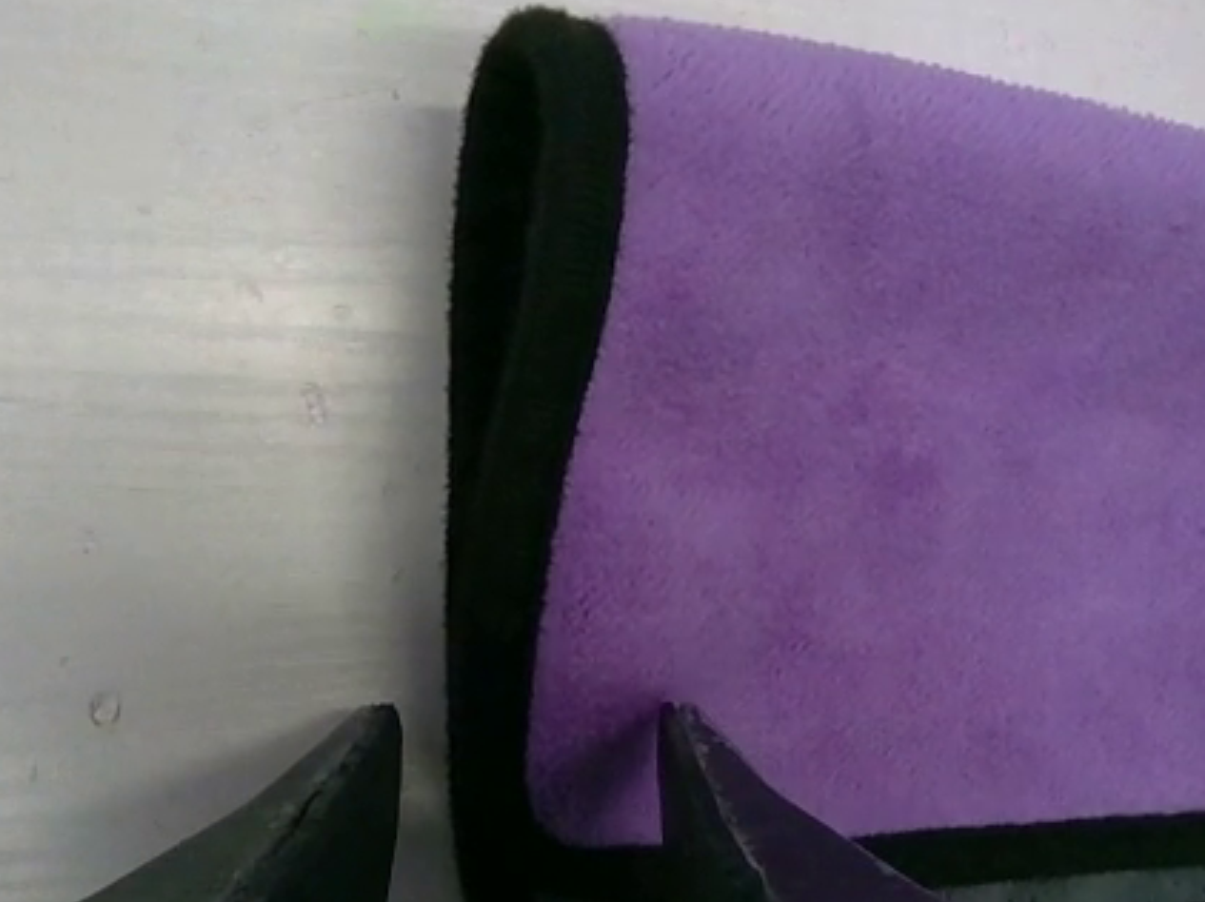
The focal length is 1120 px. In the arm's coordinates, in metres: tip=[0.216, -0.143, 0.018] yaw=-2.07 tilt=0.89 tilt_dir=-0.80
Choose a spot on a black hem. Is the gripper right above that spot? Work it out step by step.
Black hem: at (509, 760)
Spot straight below the gripper: (531, 723)
Error right in the image: about -0.003 m
Error up in the image: about -0.004 m
Image right, in the arm's axes = (cos(yaw), sin(yaw)) = (cos(-2.07), sin(-2.07)) = (-0.479, -0.878)
Image up, in the arm's axes = (-sin(yaw), cos(yaw)) = (0.878, -0.479)
Move = error right * image right + error up * image up = -0.003 * (-0.479, -0.878) + (-0.004) * (0.878, -0.479) = (-0.002, 0.005) m
New position = tip + move = (0.216, -0.143) + (-0.002, 0.005) = (0.214, -0.138) m
Distance to move = sqrt((-0.002)^2 + 0.005^2) = 0.005 m
Lined up (within 0.02 m)? 0.005 < 0.02, so yes
